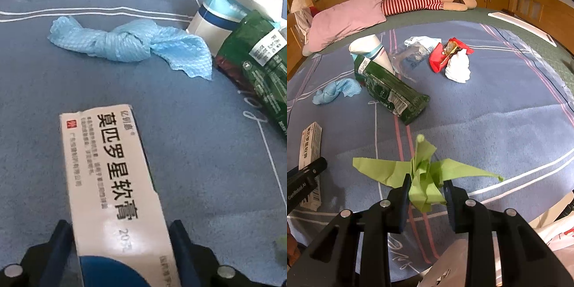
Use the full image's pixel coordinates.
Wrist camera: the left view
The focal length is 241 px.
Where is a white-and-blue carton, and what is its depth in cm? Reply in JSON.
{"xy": [125, 228], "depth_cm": 10.2}
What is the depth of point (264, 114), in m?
0.17
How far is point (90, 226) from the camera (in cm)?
10.3
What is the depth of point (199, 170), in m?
0.14
